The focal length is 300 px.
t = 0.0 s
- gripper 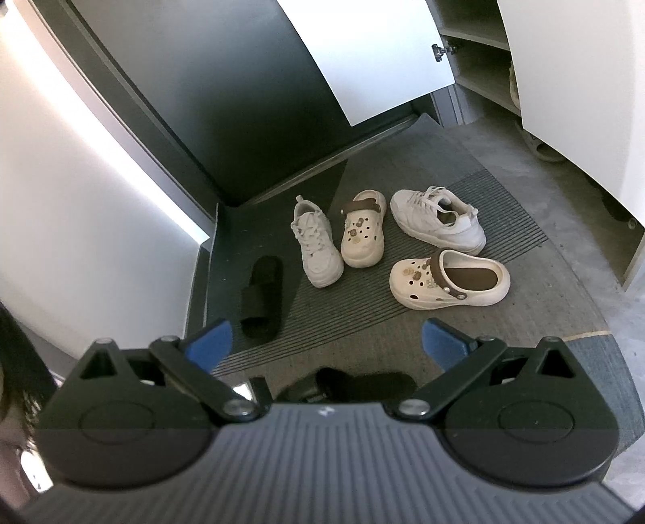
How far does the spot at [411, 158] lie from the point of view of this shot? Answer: about 0.918 m
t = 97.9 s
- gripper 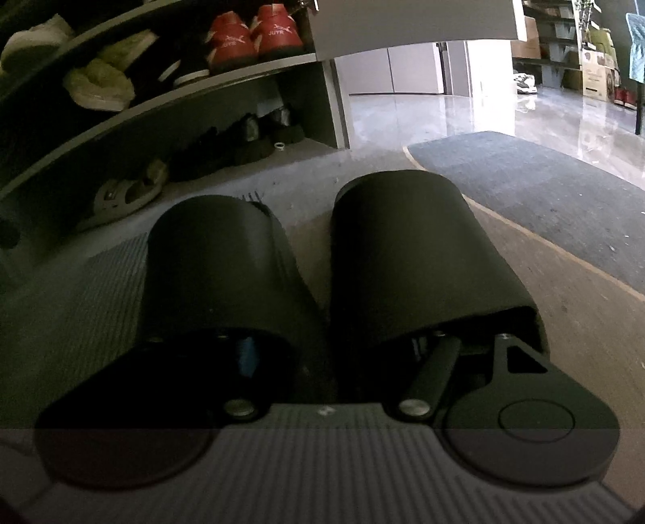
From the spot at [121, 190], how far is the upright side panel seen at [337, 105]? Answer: about 0.462 m
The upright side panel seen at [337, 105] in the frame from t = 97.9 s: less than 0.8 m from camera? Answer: yes
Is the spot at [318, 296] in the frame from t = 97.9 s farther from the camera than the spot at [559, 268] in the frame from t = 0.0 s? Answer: no
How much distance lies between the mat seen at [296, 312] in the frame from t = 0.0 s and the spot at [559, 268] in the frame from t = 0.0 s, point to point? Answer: about 0.643 m
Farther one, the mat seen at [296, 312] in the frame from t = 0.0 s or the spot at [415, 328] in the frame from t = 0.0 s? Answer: the mat seen at [296, 312] in the frame from t = 0.0 s
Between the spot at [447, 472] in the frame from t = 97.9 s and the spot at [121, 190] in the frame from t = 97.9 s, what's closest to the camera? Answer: the spot at [447, 472] in the frame from t = 97.9 s
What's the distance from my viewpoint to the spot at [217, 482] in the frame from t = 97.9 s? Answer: about 0.037 m
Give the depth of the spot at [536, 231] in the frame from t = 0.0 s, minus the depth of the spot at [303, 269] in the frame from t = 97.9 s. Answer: 0.339 m
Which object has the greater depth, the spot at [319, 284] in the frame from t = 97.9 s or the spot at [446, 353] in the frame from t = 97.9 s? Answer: the spot at [319, 284] in the frame from t = 97.9 s
